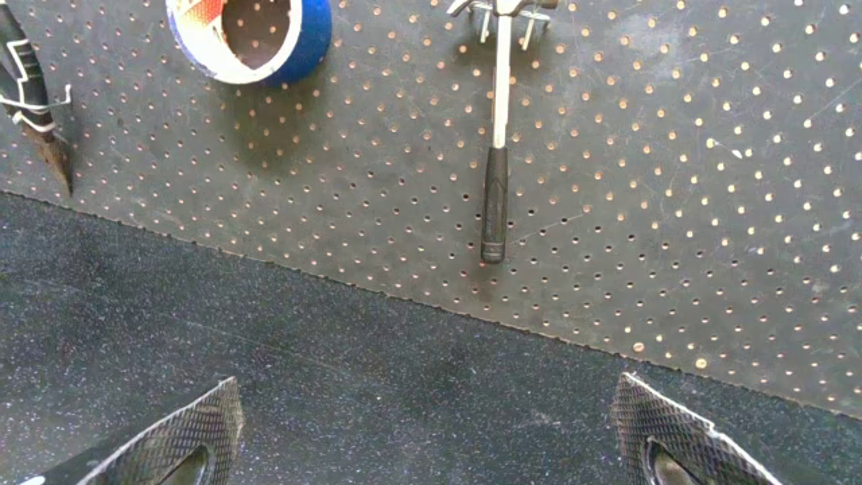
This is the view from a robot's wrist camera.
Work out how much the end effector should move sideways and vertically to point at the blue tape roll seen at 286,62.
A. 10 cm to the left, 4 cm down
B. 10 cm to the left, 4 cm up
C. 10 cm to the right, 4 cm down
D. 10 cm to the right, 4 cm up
B. 10 cm to the left, 4 cm up

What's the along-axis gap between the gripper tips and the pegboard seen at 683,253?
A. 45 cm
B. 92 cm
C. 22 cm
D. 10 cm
C. 22 cm

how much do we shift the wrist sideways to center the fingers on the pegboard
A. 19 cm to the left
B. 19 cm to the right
B. 19 cm to the right

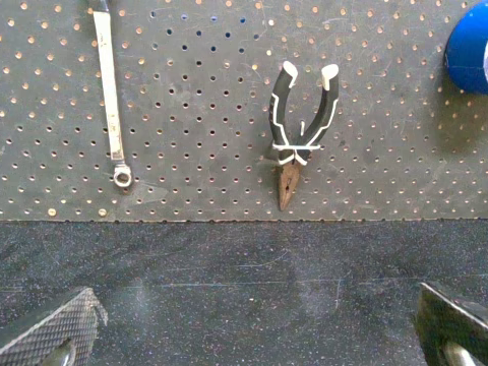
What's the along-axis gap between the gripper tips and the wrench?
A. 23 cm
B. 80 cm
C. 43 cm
A. 23 cm

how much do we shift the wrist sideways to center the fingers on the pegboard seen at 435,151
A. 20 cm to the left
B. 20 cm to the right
B. 20 cm to the right

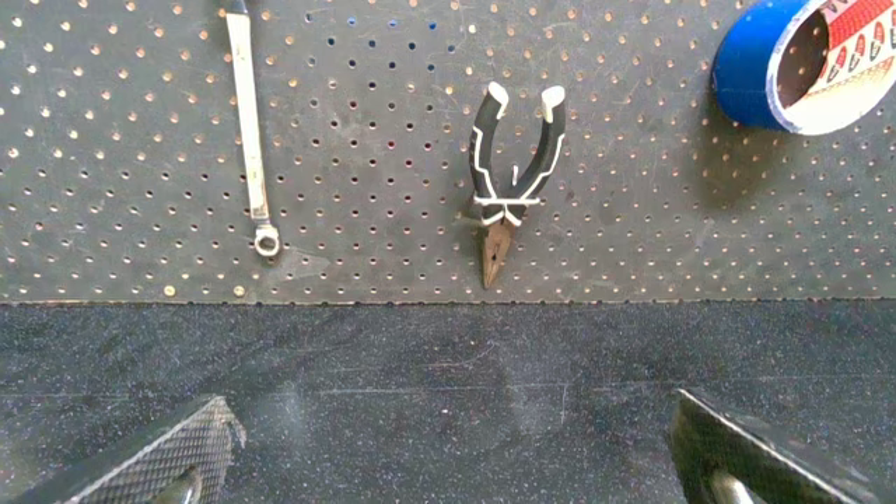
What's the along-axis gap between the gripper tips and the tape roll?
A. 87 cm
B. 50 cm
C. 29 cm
C. 29 cm

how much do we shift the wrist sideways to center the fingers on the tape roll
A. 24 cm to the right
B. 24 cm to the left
A. 24 cm to the right

